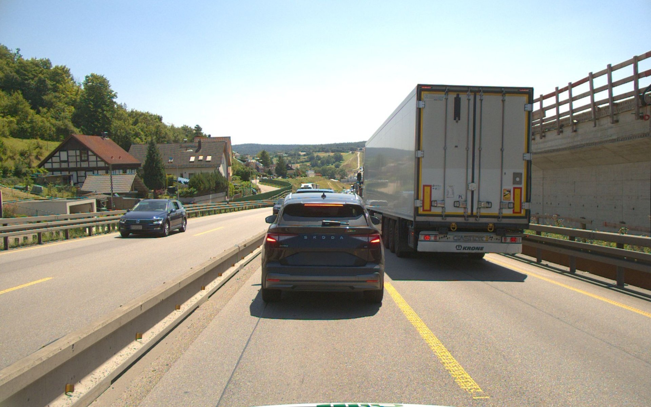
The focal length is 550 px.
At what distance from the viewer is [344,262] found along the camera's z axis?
23.9ft

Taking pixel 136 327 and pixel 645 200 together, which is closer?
pixel 136 327

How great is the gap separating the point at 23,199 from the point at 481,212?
56.2 meters

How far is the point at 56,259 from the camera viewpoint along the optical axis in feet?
46.2

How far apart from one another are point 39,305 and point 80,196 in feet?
179

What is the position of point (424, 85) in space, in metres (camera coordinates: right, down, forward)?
(1.99, -2.33, 11.66)

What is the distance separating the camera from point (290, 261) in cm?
722

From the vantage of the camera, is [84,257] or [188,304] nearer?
[188,304]

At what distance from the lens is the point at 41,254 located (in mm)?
15551

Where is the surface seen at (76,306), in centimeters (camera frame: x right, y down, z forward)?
(-373, 148, 802)

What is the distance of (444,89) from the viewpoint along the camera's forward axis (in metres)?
11.7

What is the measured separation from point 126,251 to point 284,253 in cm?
1066

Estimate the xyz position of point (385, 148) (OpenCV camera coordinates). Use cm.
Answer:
(180, -162, 1813)

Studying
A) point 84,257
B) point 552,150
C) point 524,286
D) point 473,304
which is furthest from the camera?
point 552,150

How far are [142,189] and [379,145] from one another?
2352 inches

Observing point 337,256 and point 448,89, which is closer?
point 337,256

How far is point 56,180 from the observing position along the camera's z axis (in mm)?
68345

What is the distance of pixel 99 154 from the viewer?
7554cm

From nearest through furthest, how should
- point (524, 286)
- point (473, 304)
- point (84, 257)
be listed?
point (473, 304) → point (524, 286) → point (84, 257)

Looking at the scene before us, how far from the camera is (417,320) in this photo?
23.0 ft

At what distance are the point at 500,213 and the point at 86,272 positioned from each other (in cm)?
979

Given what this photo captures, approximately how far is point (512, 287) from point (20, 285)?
350 inches

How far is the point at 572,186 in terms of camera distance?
22.3m
